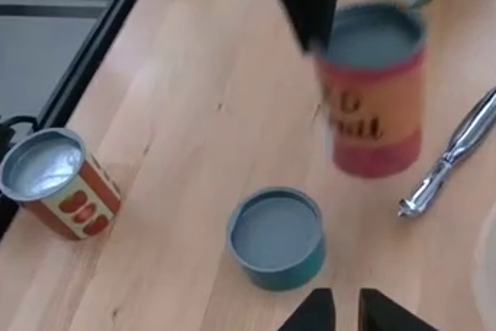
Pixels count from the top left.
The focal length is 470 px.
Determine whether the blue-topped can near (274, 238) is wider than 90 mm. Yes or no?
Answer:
No
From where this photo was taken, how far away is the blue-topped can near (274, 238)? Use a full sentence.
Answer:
Relative to the camera, the blue-topped can near (274, 238) sits at a depth of 315 mm.
